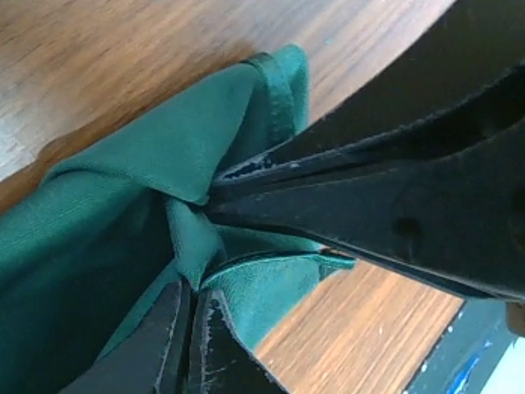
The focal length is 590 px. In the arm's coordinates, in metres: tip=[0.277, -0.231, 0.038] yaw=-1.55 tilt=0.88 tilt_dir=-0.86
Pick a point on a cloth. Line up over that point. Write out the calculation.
Cloth: at (11, 315)
Going straight down, the gripper lands at: (138, 267)
Error right in the image ~ -0.037 m
Error up in the image ~ -0.001 m
Image right, in the arm's axes = (cos(yaw), sin(yaw)) = (cos(-1.55), sin(-1.55)) = (0.021, -1.000)
Image up, in the arm's axes = (-sin(yaw), cos(yaw)) = (1.000, 0.021)
Move = error right * image right + error up * image up = -0.037 * (0.021, -1.000) + (-0.001) * (1.000, 0.021) = (-0.002, 0.037) m
Goal = tip + move = (0.277, -0.231) + (-0.002, 0.037) = (0.275, -0.194) m
Length of the move = sqrt((-0.002)**2 + 0.037**2) = 0.037 m
Lined up to begin with (within 0.02 m)? 0.037 >= 0.02, so no
